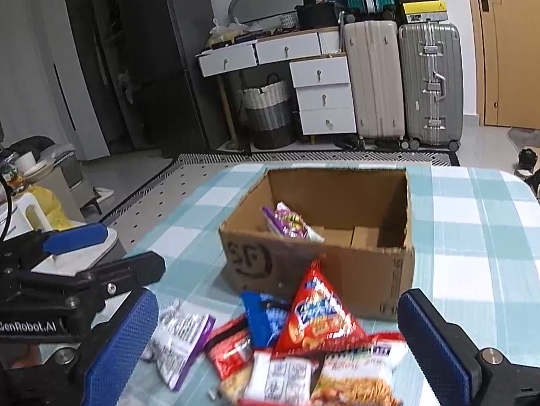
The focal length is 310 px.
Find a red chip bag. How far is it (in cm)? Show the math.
Pixel: (320, 324)
Edge pixels: (275, 344), (340, 301)
Size in pixels = √((340 - 275)² + (344 - 301)²) = 78 px
Real size ≈ 6.6 cm
Depth = focal length × real size / size in pixels = 310 × 6.6 / 78 = 26.2 cm
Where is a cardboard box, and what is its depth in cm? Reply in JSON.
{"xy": [359, 208], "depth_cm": 40.7}
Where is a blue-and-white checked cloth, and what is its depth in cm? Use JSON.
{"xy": [492, 269], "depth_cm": 31.1}
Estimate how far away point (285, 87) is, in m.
1.919
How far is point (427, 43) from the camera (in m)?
1.312
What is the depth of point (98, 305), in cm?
12.4
